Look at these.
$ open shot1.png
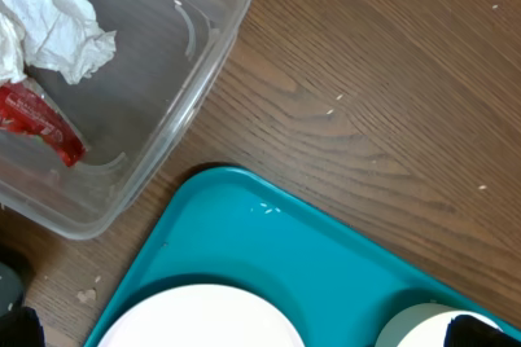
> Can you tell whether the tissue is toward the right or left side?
left
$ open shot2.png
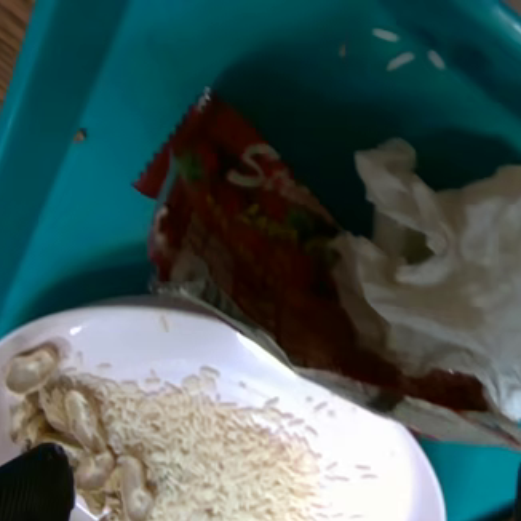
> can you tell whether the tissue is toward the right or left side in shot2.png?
right
